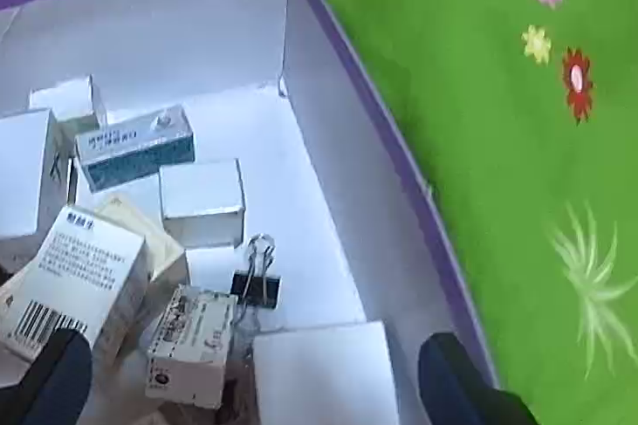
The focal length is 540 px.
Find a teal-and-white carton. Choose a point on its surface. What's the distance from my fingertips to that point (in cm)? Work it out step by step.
Where the fingertips would meet: at (260, 341), depth ≈ 12.9 cm
Teal-and-white carton: at (135, 147), depth ≈ 31.3 cm
Forward = object depth - fingertip depth = 31.3 - 12.9 = 18.4 cm
Right of the fingertips ≈ -7.2 cm
Down from the fingertips ≈ -6.4 cm
Distance = √(forward² + right² + down²) = √(18.4² + (-7.2)² + (-6.4)²) = 20.8 cm
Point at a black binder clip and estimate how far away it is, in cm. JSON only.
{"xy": [257, 282], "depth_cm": 28.9}
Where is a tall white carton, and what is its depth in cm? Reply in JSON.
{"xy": [22, 190], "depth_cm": 26.4}
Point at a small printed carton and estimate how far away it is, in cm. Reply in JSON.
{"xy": [192, 347], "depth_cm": 22.3}
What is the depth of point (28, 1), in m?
0.284
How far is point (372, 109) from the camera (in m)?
0.228
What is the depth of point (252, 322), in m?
0.283
